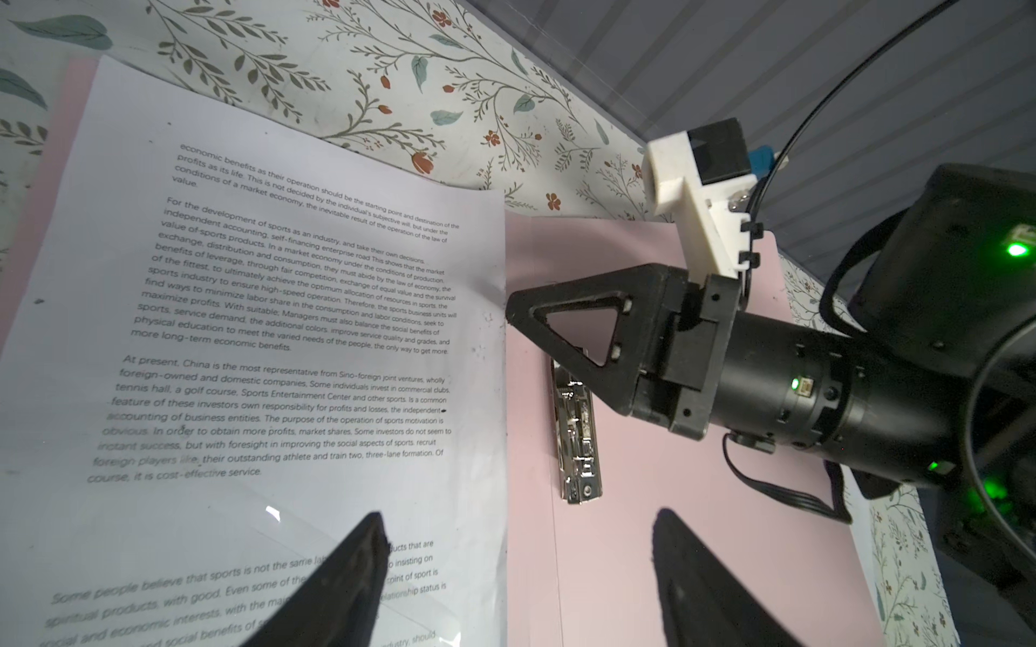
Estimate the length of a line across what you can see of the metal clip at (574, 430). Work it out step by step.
True size: about 2.8 cm
Opposite edges: (556, 432), (595, 429)
Size in pixels = sqrt((595 - 556)^2 + (432 - 429)^2) = 39 px
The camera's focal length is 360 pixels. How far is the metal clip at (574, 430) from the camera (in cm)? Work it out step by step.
Distance from the camera = focal length * true size / size in pixels = 360 * 2.8 / 39 = 25.8 cm
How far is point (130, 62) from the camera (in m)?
0.19
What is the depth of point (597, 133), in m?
0.39
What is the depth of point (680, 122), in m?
0.45
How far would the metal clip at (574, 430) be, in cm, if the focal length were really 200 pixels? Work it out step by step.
Distance from the camera = focal length * true size / size in pixels = 200 * 2.8 / 39 = 14.4 cm
